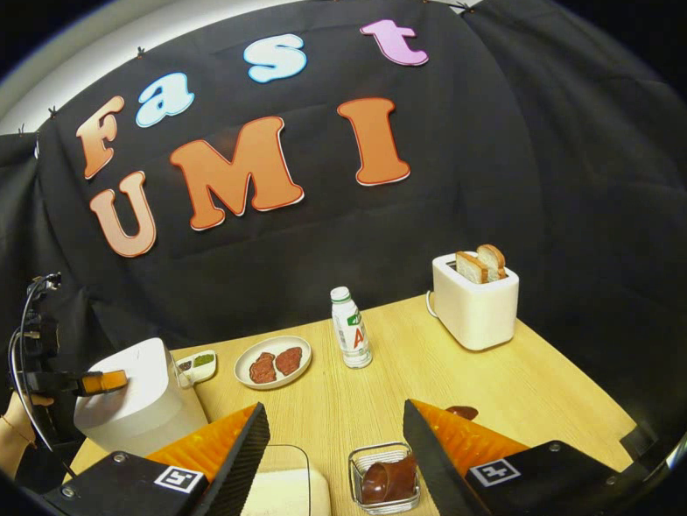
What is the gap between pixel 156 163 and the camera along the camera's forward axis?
2.360 feet

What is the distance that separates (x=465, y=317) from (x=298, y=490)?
17.28 inches

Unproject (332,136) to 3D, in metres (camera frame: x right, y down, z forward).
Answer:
(-0.027, -0.410, 0.765)

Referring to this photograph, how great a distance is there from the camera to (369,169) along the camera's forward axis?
802 millimetres

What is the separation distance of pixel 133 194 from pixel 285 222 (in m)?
0.56

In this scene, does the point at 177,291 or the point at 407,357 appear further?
the point at 177,291

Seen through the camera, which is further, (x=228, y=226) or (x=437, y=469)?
(x=228, y=226)

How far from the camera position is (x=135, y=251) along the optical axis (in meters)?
0.81

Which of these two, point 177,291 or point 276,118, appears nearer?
point 276,118

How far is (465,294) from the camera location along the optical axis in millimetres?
479

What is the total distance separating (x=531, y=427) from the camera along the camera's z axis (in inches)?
10.40

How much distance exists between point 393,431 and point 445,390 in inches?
4.91

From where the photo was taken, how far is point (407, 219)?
0.85m

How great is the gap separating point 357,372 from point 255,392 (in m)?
0.23

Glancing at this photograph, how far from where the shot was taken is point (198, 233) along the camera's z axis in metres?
0.80

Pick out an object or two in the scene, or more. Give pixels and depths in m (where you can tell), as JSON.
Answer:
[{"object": "table", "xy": [537, 391], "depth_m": 0.330}, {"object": "little dish", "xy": [199, 364], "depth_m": 0.681}, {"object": "small clear glass dish", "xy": [383, 477]}]

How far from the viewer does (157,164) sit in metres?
0.72

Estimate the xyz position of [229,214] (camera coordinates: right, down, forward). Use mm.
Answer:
(-341, -156, 797)
